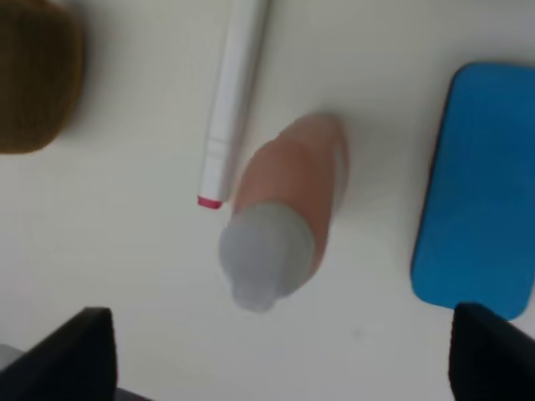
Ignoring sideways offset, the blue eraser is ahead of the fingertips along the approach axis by 100 millimetres.
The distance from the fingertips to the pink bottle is 49 millimetres.
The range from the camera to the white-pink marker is 236 millimetres.
